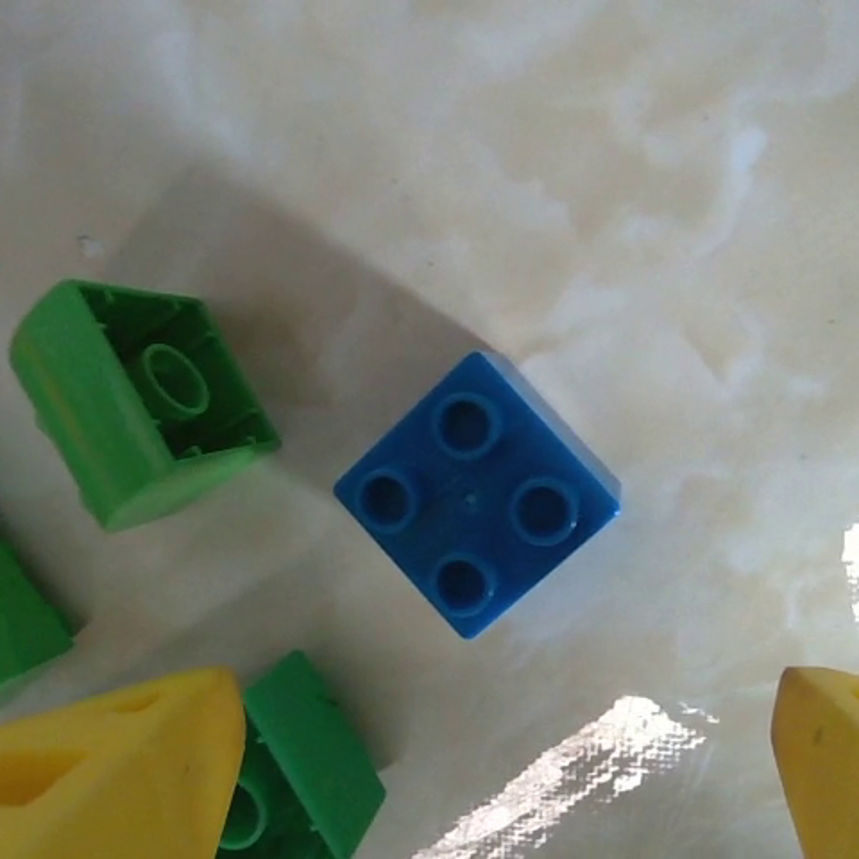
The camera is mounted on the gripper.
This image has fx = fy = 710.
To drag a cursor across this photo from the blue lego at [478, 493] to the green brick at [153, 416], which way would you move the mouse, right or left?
left
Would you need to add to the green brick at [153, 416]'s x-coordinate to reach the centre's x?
yes
